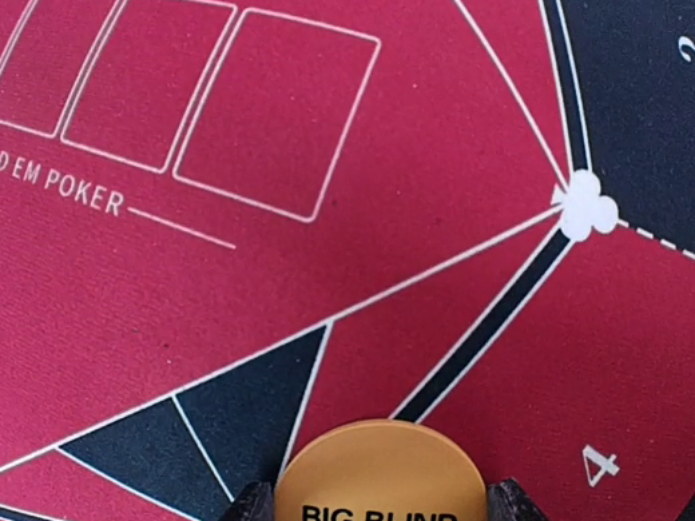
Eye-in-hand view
Kindly provide the distance between the spot at [186, 255] and the spot at [215, 127]. Give it in m.

0.03 meters

Estimate the camera's range to the spot at [91, 275].
A: 0.06 meters
B: 0.10 meters

B

Tell me the distance between the spot at [91, 275] and the spot at [408, 38].
A: 0.05 meters
B: 0.02 meters
C: 0.09 meters

C

What's the distance from my viewpoint to the spot at [114, 138]?
A: 0.10 meters
B: 0.06 meters

A

dist the spot at [317, 237] to the spot at [428, 62]?
A: 0.02 meters
B: 0.05 meters

B

Give me the range from the camera to the spot at [408, 38].
A: 0.06 meters
B: 0.24 meters
C: 0.15 meters
D: 0.10 meters

D

distance camera the spot at [215, 127]
A: 0.10 meters
B: 0.05 meters

A

